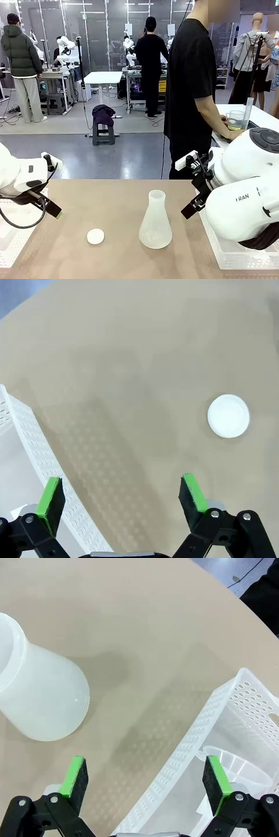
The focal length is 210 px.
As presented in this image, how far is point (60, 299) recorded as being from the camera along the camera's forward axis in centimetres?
28.6

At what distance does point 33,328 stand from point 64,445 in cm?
19.1

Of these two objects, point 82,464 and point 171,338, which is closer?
point 82,464

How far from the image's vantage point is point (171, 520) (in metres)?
0.239

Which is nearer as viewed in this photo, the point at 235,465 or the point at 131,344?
the point at 235,465

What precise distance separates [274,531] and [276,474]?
87 mm

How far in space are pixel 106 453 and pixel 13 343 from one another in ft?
0.751

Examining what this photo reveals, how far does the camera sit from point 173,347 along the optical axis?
0.883 feet

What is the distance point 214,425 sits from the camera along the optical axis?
24.6cm

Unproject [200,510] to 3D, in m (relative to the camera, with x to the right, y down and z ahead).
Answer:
(0.032, 0.047, 0.099)

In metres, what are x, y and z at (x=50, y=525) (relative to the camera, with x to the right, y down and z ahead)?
(-0.046, 0.057, 0.094)

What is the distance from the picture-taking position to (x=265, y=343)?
269 millimetres

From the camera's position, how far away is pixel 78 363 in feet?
0.881

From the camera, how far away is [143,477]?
0.247m

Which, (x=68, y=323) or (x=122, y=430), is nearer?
(x=122, y=430)

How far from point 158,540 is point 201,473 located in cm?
10.1

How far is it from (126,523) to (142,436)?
11.2 cm

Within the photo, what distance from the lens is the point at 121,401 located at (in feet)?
0.853

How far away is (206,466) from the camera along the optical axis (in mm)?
247

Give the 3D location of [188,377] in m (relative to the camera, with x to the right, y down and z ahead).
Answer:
(0.064, -0.053, 0.263)

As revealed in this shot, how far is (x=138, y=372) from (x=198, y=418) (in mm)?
96
